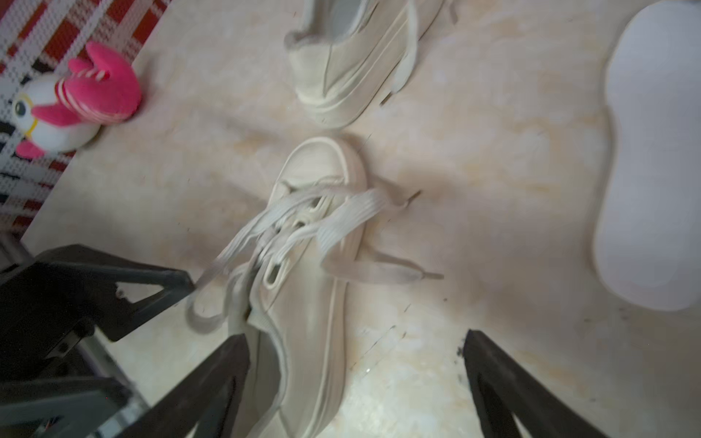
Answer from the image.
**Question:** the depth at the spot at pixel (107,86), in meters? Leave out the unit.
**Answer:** 0.362

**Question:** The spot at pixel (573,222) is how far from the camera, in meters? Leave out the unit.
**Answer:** 0.198

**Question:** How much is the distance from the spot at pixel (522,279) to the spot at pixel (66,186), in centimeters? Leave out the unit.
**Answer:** 67.0

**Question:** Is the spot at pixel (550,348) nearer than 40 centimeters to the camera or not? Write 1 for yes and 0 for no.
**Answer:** 1

